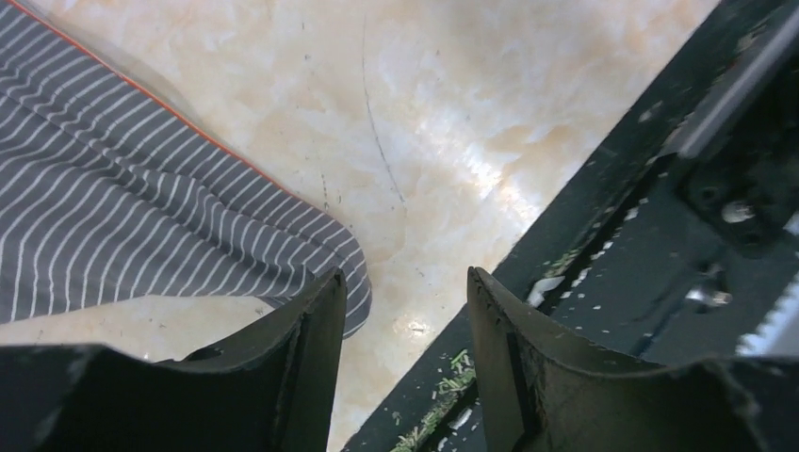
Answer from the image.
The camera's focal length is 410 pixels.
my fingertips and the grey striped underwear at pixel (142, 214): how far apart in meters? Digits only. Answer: 0.150
